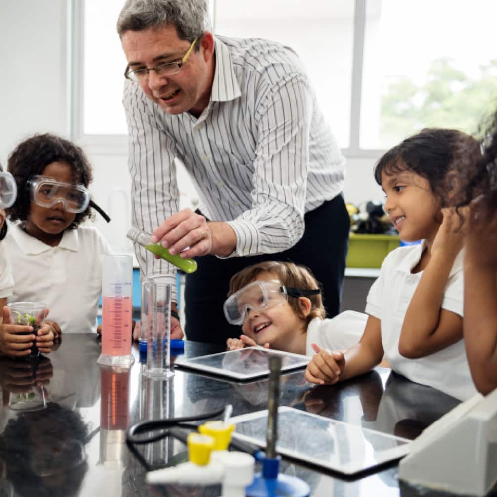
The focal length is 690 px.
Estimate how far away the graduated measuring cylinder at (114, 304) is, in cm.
138.5
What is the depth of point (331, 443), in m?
0.916
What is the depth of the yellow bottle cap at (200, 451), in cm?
66.4
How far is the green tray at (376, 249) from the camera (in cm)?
393.6
